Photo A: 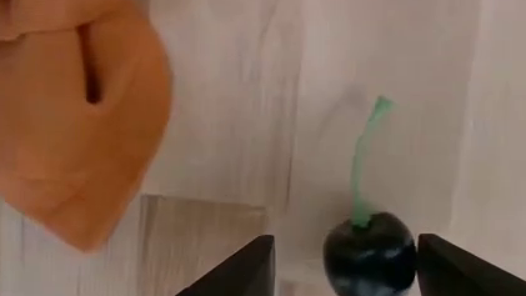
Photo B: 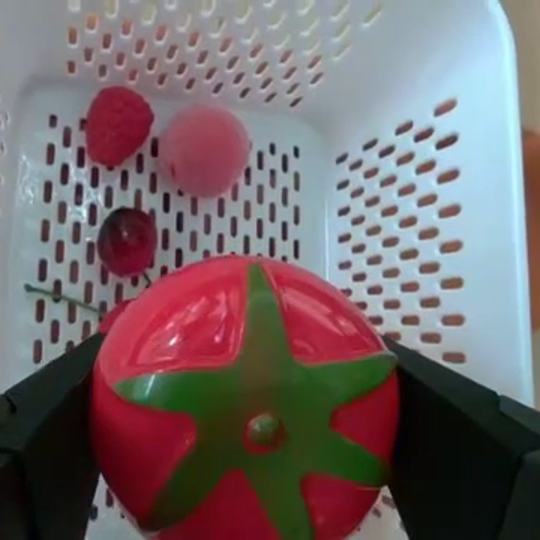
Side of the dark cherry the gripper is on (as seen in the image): right
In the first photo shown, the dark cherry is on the right.
